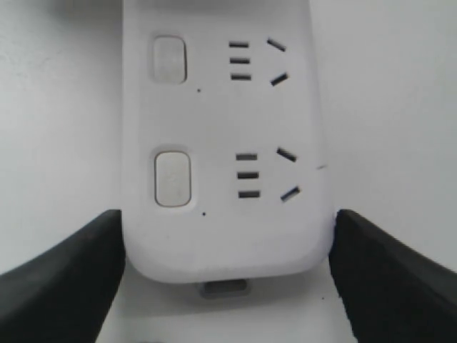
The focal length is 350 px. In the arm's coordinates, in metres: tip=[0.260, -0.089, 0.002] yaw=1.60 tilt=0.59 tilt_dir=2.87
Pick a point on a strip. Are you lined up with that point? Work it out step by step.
Strip: at (222, 229)
Going straight down, the gripper lands at: (232, 249)
Offset right in the picture ≈ -0.006 m
Offset up in the picture ≈ 0.006 m
Picture right, in the arm's axes = (cos(yaw), sin(yaw)) = (cos(1.60), sin(1.60)) = (-0.029, 1.000)
Picture up, in the arm's axes = (-sin(yaw), cos(yaw)) = (-1.000, -0.029)
Move = offset right × picture right + offset up × picture up = -0.006 × (-0.029, 1.000) + 0.006 × (-1.000, -0.029) = (-0.006, -0.006) m
Target = tip + move = (0.260, -0.089) + (-0.006, -0.006) = (0.254, -0.095) m
Distance to move = √((-0.006)² + (-0.006)²) = 0.008 m
Lined up (within 0.02 m)? 0.008 < 0.02, so yes
